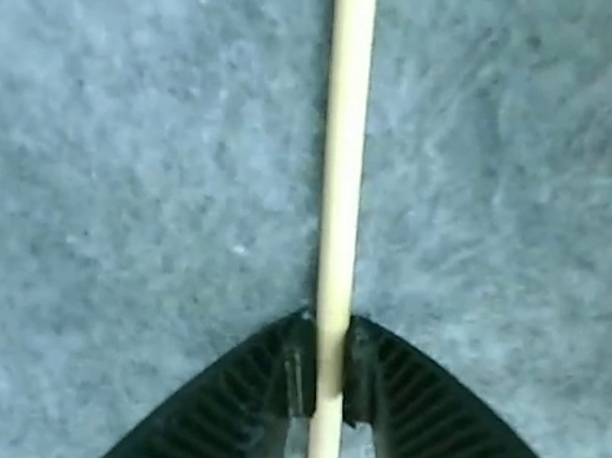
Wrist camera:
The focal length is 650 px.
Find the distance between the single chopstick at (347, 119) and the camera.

The single chopstick at (347, 119) appears at a camera distance of 10.0 centimeters.

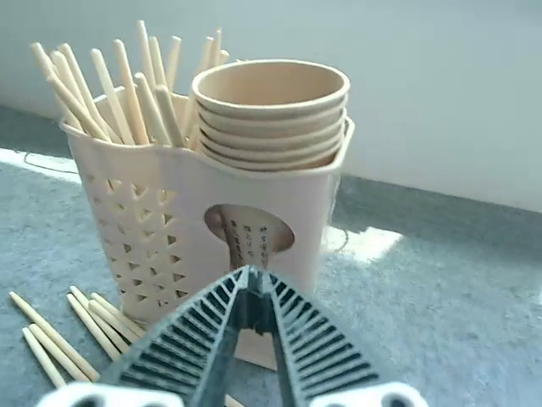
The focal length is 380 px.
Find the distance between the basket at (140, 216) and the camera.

The basket at (140, 216) appears at a camera distance of 21.3 centimeters.

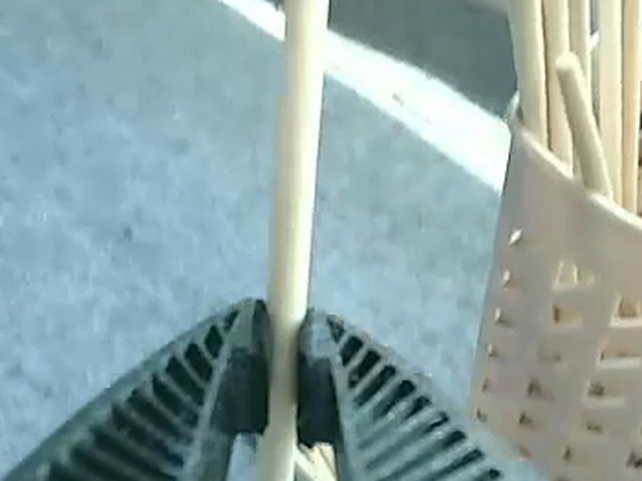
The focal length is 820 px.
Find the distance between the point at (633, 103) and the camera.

The point at (633, 103) appears at a camera distance of 22.6 centimeters.

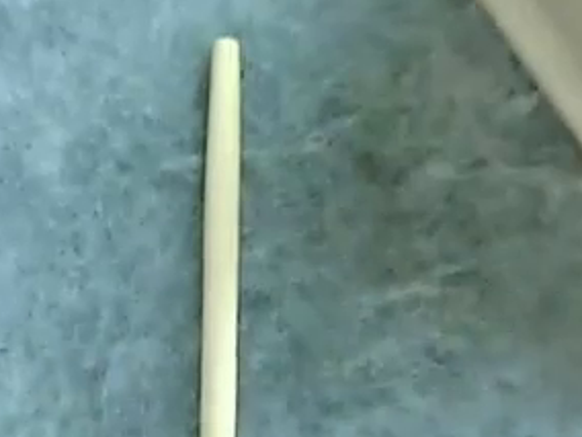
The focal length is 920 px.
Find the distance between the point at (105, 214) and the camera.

The point at (105, 214) appears at a camera distance of 15.3 centimeters.

